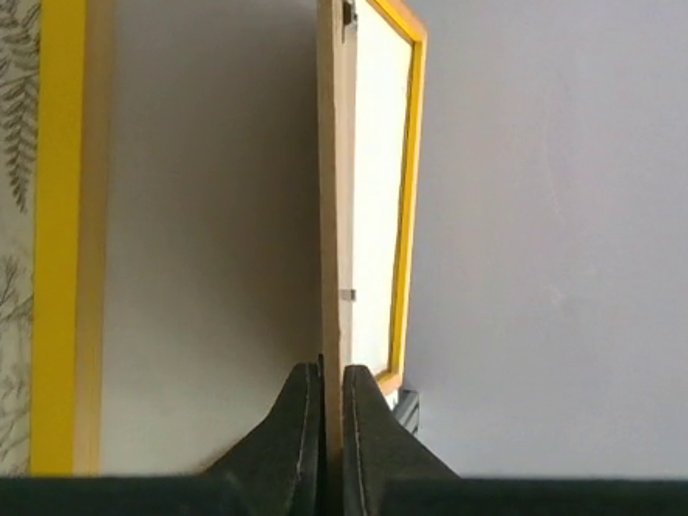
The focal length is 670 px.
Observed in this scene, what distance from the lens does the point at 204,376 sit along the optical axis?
347mm

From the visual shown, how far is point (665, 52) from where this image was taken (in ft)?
2.024

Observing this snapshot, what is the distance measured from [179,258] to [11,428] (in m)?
0.112

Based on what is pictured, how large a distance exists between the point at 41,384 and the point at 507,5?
0.572m

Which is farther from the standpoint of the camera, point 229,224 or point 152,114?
point 229,224

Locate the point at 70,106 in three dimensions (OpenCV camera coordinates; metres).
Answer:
(-0.094, -0.052, 0.232)

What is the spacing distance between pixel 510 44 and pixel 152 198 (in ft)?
1.567

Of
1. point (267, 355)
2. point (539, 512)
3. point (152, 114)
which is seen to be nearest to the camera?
point (539, 512)

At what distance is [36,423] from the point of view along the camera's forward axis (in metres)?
0.239

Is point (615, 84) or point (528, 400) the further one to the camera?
point (528, 400)

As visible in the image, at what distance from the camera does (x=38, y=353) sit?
23.8 centimetres

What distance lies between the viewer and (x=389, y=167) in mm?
594

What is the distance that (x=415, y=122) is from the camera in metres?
0.625

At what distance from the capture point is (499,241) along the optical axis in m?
0.718

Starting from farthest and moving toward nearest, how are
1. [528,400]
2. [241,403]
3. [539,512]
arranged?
[528,400] → [241,403] → [539,512]

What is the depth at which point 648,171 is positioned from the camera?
647 millimetres

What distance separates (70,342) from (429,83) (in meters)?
0.539

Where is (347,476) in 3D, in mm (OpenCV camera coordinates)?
(0, 28, 84)

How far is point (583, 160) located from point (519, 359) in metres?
0.228

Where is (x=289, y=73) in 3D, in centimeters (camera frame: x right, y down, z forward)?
(-3.3, -11.2, 41.1)

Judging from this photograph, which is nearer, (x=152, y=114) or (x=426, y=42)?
(x=152, y=114)

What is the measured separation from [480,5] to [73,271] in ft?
1.791

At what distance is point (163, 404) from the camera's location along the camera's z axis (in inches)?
12.45
